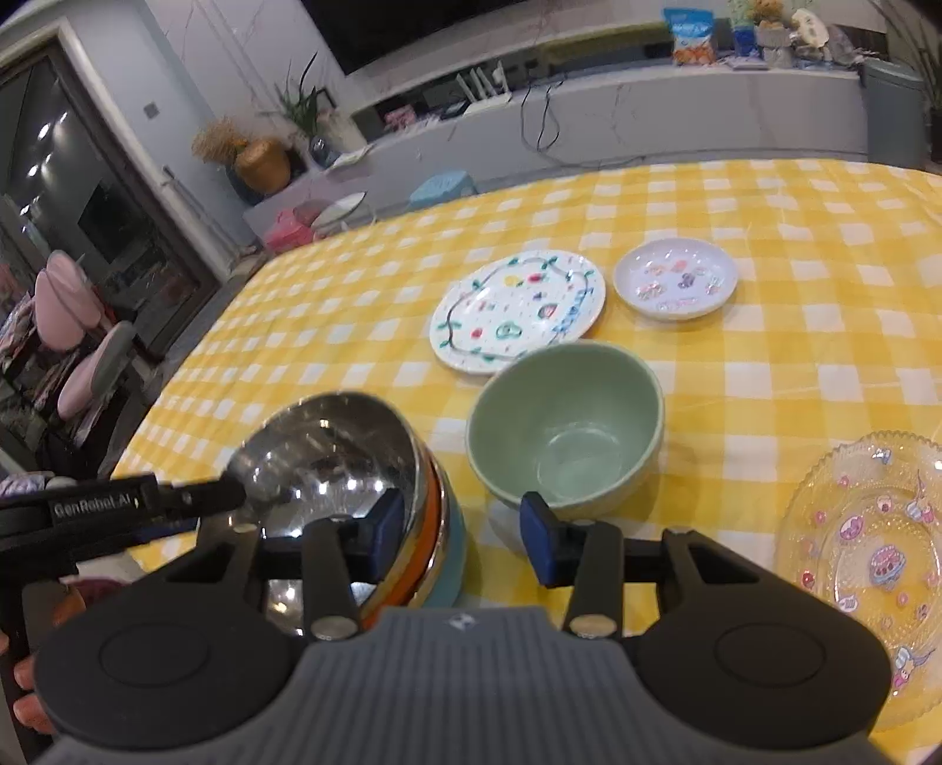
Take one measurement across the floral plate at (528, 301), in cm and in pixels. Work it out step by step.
Real size ≈ 15.0 cm
Edges: (431, 343), (600, 273)
Apparent size = √((600 − 431)² + (343 − 273)²) = 183 px
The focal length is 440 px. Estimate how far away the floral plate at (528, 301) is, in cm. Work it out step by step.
Distance = focal length × real size ÷ apparent size = 440 × 15.0 ÷ 183 = 36.1 cm
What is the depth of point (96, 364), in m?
1.246
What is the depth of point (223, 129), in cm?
198.2
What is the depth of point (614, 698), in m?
0.041
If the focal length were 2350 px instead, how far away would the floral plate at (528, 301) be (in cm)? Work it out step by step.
Distance = focal length × real size ÷ apparent size = 2350 × 15.0 ÷ 183 = 192.6 cm
